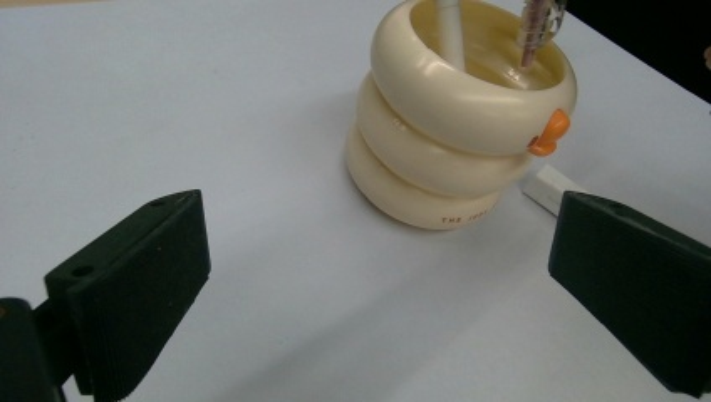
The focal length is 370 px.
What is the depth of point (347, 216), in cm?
21.5
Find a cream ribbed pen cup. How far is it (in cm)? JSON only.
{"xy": [453, 128], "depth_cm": 15.5}
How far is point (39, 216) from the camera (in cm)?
17.7
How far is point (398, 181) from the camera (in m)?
0.195
